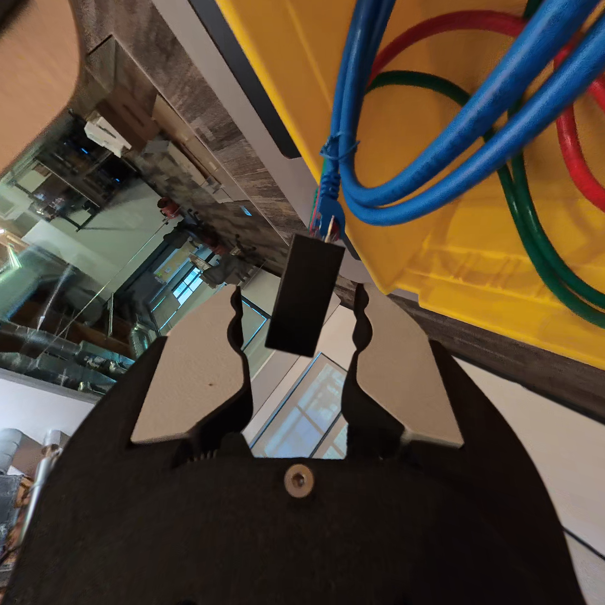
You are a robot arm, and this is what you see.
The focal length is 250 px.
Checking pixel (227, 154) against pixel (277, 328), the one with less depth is pixel (277, 328).
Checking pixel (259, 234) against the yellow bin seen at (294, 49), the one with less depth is the yellow bin seen at (294, 49).
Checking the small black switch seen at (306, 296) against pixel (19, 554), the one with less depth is pixel (19, 554).
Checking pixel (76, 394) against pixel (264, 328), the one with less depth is pixel (76, 394).
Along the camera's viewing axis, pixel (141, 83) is 207 centimeters out.
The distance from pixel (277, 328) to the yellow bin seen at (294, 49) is 13 centimeters.
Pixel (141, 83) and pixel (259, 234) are 181 centimeters apart.
